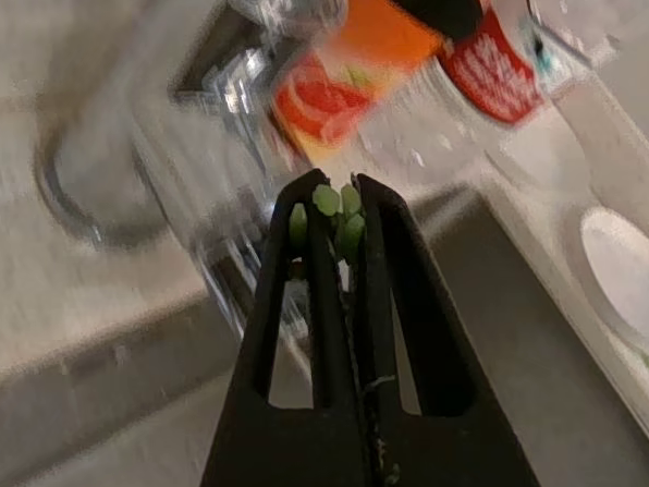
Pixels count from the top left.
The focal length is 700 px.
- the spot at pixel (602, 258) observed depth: 44cm
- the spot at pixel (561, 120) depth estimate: 49cm
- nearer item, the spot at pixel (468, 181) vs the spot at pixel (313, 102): the spot at pixel (313, 102)
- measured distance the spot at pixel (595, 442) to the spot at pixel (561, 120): 21cm
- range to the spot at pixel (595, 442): 43cm
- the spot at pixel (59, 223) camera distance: 22cm
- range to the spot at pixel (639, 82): 48cm
